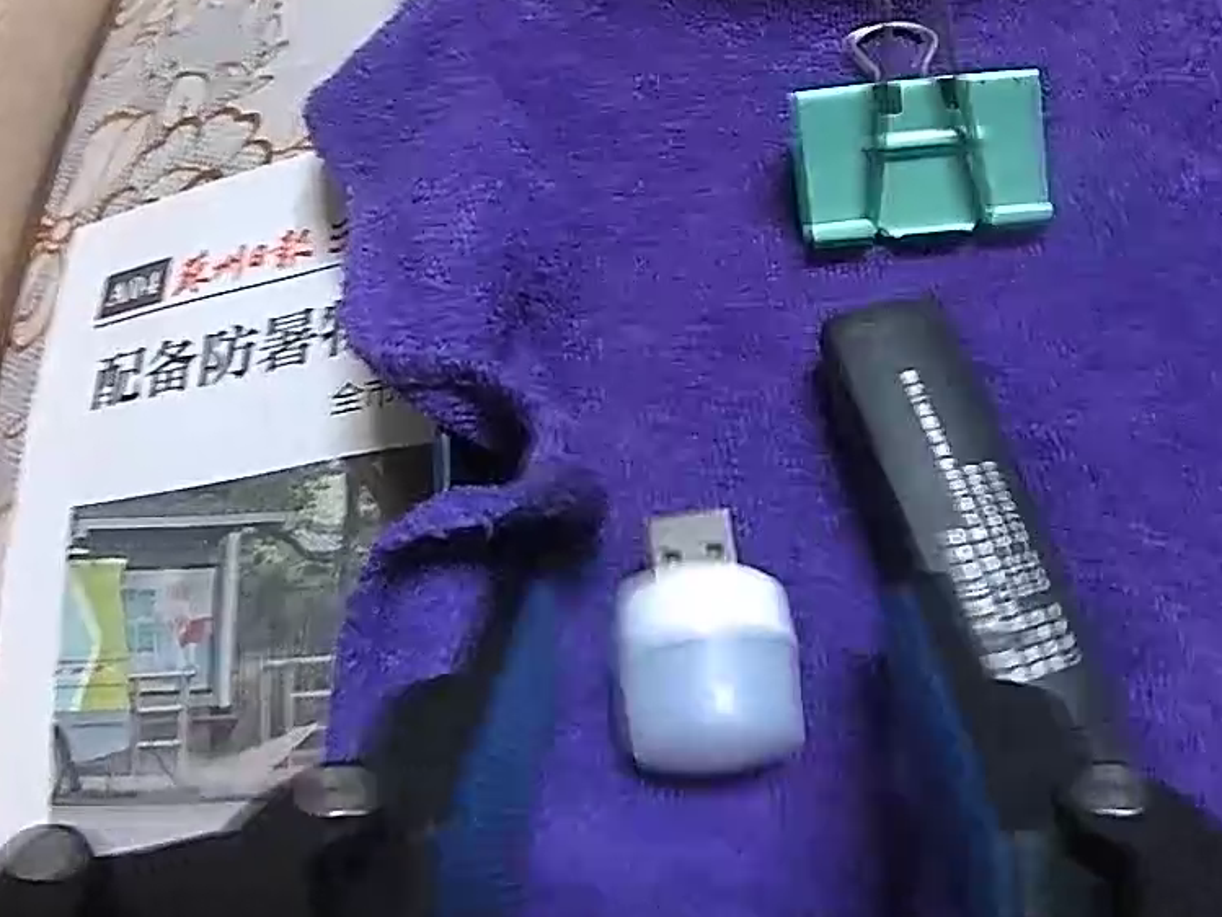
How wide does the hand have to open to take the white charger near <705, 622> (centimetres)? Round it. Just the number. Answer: 2
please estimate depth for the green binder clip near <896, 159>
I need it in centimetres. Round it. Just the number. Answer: 16
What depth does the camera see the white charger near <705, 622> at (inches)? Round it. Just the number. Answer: 5
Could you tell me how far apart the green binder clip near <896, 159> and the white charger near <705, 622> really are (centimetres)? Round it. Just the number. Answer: 8
